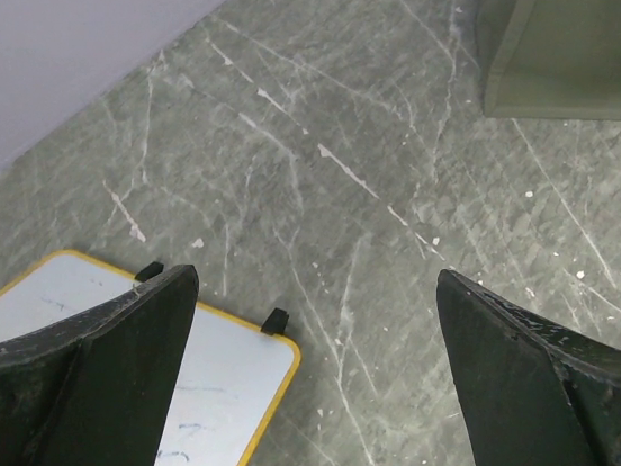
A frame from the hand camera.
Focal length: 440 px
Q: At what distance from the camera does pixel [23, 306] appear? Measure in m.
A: I'd estimate 0.424 metres.
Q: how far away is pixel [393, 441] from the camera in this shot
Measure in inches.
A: Maybe 15.9 inches.
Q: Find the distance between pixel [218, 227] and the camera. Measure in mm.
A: Its depth is about 500 millimetres.
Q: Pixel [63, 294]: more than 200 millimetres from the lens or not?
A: yes
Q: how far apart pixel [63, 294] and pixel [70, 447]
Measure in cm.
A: Around 41.4 centimetres, point to point.
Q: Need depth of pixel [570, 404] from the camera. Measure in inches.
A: I'd say 2.7 inches.
